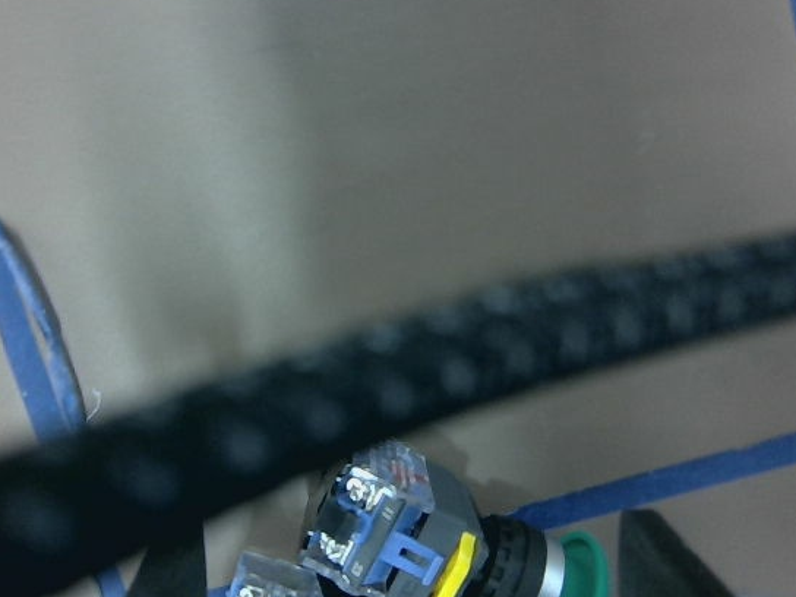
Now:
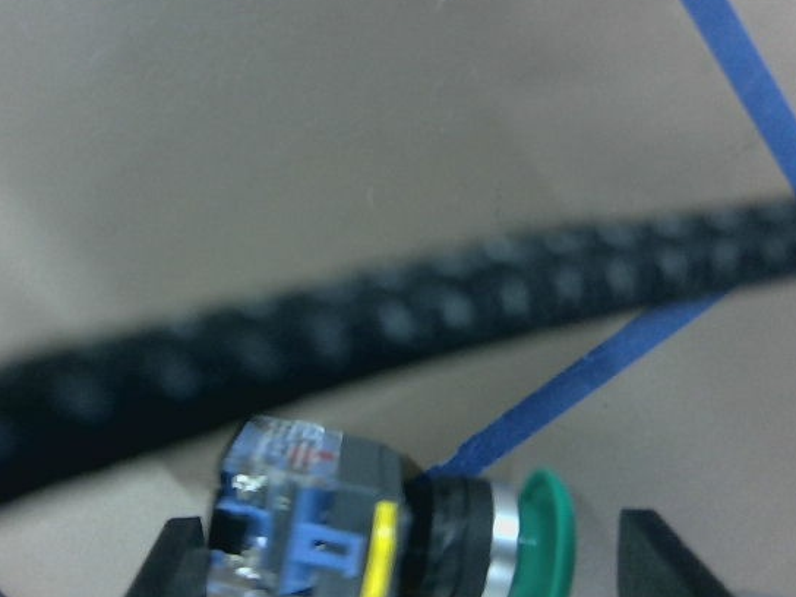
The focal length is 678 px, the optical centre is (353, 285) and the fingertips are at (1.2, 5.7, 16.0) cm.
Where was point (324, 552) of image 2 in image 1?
[406, 559]
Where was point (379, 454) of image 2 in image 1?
[462, 488]
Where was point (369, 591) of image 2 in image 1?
out of view
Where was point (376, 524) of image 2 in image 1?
[459, 550]
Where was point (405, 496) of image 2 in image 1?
[483, 532]
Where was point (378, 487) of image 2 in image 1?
[465, 521]
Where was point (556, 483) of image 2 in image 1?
[599, 552]
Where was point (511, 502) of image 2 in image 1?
[560, 557]
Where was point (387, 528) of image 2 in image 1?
[466, 556]
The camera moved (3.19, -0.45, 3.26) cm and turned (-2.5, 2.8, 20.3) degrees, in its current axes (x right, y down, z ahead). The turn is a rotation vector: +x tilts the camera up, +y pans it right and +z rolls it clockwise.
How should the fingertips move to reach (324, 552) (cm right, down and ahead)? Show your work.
Same point in image 1: (406, 559)
Lens distortion: small
Without the rotation = (406, 559) rotated by (2.5, -2.8, -20.3) degrees = (457, 496)
Disparity in x = 457 - 324 = 133 px
Pixels from centre = 457 - 353 = 104 px
Depth = (focal length * move right - pixels from centre * move ahead) / disparity = (678 * 3.19 - 104 * 3.26) / 133 = (2162.82 - 339.04) / 133 = 1823.78 / 133 = 13.7 cm
Right of the camera = (x - centre x) * depth / focal length = (324 - 353) * 13.7 / 678 = -0.6 cm
Down from the camera = (y - centre y) * depth / focal length = (552 - 285) * 13.7 / 678 = 5.4 cm
Offset = (right, down, depth) - fingertips = (-0.6, 5.4, 13.7) - (1.2, 5.7, 16.0) = (-1.8, -0.3, -2.3) cm
Between the fingers? yes
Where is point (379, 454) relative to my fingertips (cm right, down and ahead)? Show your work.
Same point in image 1: (462, 488)
Lens distortion: small
Without the rotation = (462, 488) rotated by (2.5, -2.8, -20.3) degrees = (485, 412)
Disparity in x = 485 - 379 = 106 px
Pixels from centre = 485 - 353 = 132 px
Depth = (focal length * move right - pixels from centre * move ahead) / disparity = (678 * 3.19 - 132 * 3.26) / 106 = (2162.82 - 430.32) / 106 = 1732.5 / 106 = 16.3 cm
Right of the camera = (x - centre x) * depth / focal length = (379 - 353) * 16.3 / 678 = 0.6 cm
Down from the camera = (y - centre y) * depth / focal length = (454 - 285) * 16.3 / 678 = 4.1 cm
Offset = (right, down, depth) - fingertips = (0.6, 4.1, 16.3) - (1.2, 5.7, 16.0) = (-0.6, -1.6, 0.3) cm
Between the fingers? maybe
